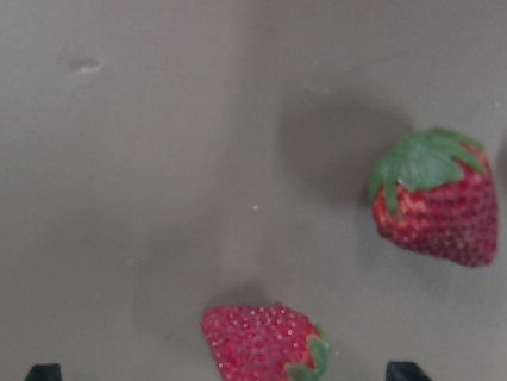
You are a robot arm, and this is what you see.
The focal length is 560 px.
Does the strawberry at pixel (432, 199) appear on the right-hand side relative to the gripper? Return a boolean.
true
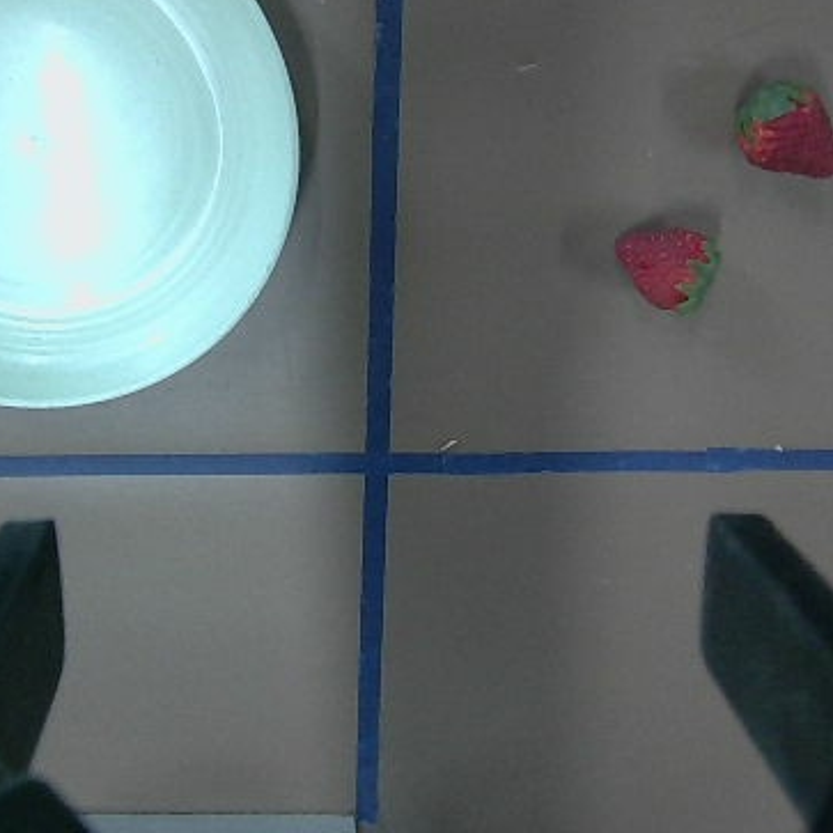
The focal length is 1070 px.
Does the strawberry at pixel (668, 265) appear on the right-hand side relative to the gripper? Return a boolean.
true
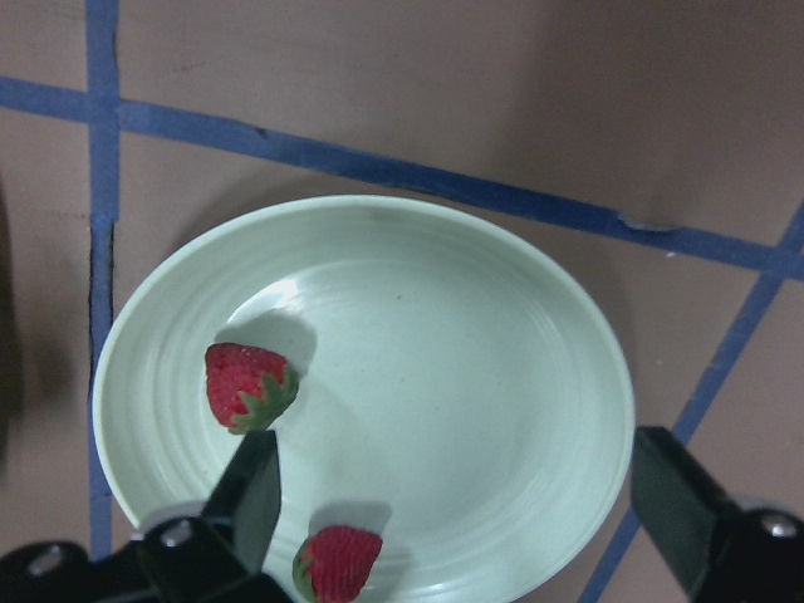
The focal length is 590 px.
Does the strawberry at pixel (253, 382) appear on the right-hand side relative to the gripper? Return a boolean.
false
